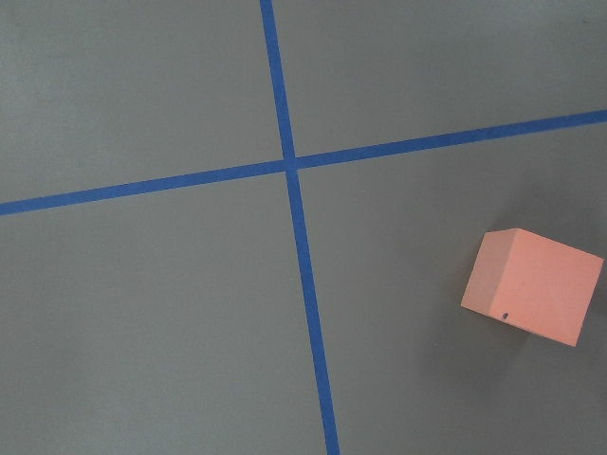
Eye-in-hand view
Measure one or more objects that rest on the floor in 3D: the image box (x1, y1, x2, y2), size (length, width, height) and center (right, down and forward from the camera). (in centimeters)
- pink cube: [461, 228, 603, 346]; [6.3, 6.1, 6.2]; [15.9, 4.0, 32.0] cm

